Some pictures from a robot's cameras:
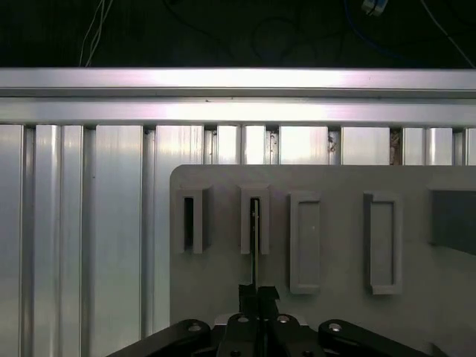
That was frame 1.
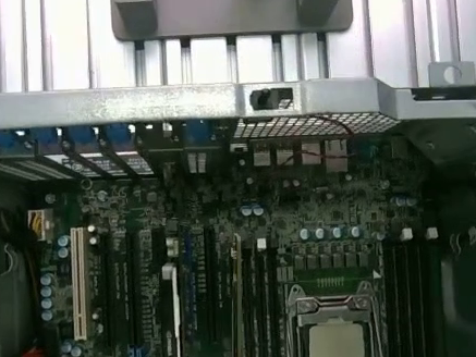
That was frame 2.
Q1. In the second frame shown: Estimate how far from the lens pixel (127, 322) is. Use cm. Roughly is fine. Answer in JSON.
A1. {"value_cm": 33}

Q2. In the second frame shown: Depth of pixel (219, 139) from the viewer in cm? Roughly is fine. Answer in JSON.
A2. {"value_cm": 24}

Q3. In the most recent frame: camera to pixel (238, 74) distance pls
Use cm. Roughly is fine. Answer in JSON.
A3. {"value_cm": 38}

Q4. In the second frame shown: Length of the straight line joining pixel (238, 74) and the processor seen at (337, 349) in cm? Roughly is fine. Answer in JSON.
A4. {"value_cm": 24}

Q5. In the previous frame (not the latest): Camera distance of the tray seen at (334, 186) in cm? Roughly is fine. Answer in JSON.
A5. {"value_cm": 18}

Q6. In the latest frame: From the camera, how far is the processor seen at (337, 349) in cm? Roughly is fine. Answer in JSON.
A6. {"value_cm": 33}

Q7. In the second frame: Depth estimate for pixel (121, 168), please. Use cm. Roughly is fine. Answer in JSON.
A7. {"value_cm": 30}

